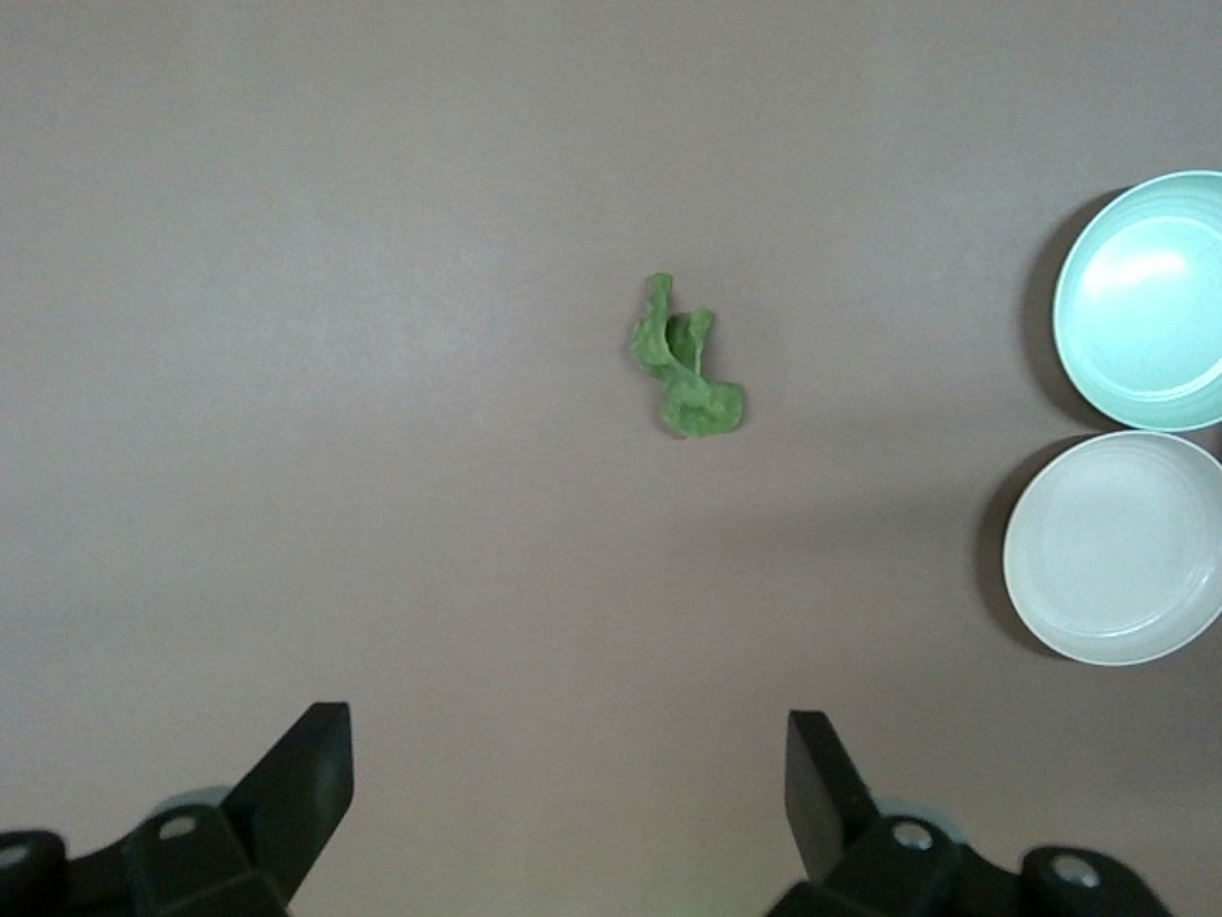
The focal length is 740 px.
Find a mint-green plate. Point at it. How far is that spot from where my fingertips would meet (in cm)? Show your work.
Where the fingertips would meet: at (570, 746), depth ≈ 16.4 cm
Mint-green plate: at (1138, 287), depth ≈ 58.5 cm
Ahead = object depth − fingertip depth = 58.5 − 16.4 = 42.1 cm
Right of the fingertips ≈ 42.7 cm
Down from the fingertips ≈ -20.5 cm
Total distance = √(ahead² + right² + down²) = √(42.1² + 42.7² + (-20.5)²) = 63.4 cm
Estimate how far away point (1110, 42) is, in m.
0.564
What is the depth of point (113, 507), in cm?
62.1
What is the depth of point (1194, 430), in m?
0.607
